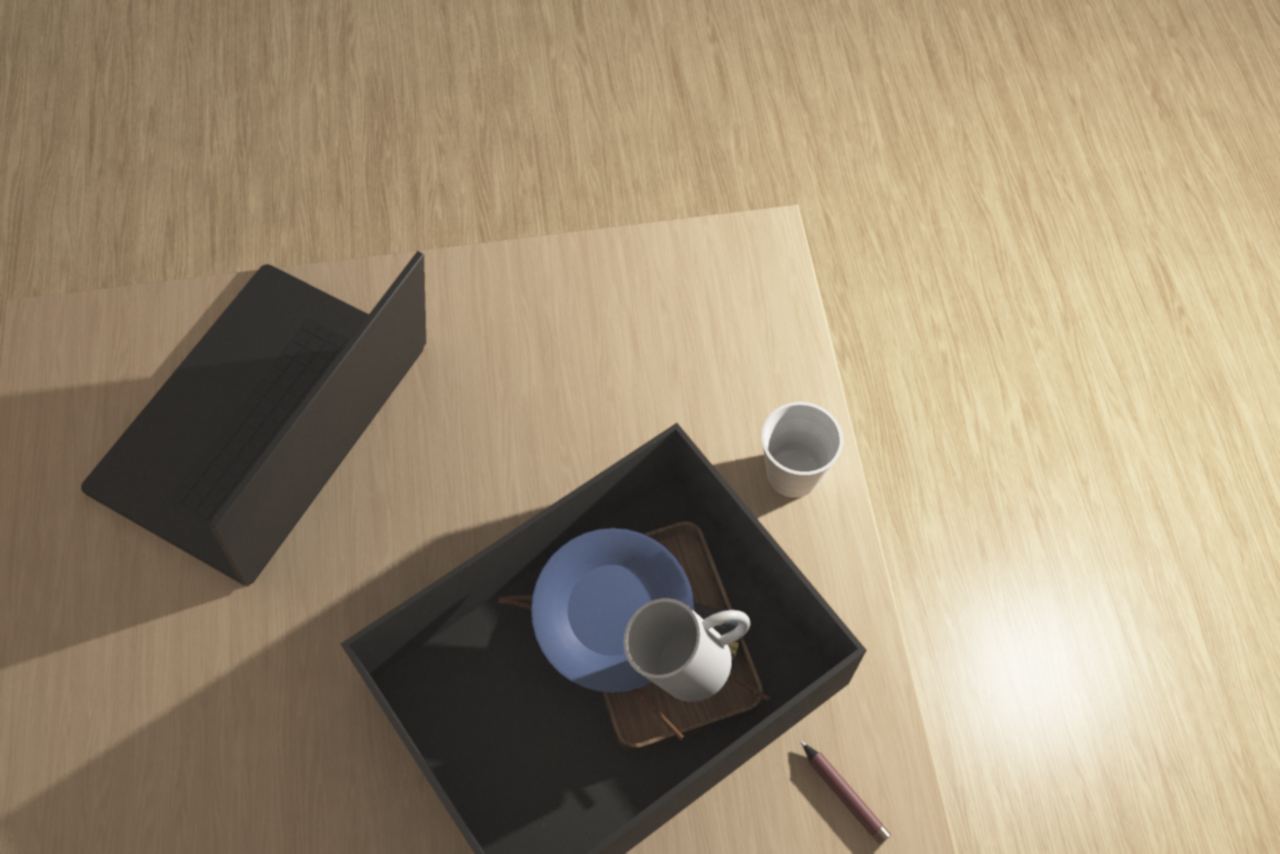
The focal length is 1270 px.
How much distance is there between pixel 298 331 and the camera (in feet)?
4.872

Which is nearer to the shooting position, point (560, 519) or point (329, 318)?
point (560, 519)

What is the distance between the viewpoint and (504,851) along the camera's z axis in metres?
1.230

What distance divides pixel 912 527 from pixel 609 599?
933 millimetres

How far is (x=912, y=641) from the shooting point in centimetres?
198.9

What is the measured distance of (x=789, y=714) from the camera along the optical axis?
1.202 metres

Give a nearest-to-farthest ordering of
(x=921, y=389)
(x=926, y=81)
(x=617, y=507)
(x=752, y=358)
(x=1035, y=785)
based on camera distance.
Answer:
(x=617, y=507), (x=752, y=358), (x=1035, y=785), (x=921, y=389), (x=926, y=81)

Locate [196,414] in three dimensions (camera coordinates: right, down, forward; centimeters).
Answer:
(-50.3, -1.4, 143.6)

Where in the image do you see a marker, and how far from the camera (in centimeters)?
(846, 794), 123.9 centimeters

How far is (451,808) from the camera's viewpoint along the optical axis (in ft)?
3.721

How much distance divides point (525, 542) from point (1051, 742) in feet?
3.403

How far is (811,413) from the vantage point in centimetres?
136.0

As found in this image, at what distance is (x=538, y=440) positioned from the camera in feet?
4.700

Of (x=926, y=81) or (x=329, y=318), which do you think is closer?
(x=329, y=318)

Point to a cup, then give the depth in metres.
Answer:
(800,447), 1.415 metres

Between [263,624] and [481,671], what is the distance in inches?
9.42

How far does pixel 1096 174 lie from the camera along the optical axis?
2.396 metres

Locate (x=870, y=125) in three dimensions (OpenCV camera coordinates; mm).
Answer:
(446, -584, 2452)

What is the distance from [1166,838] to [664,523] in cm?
101.0
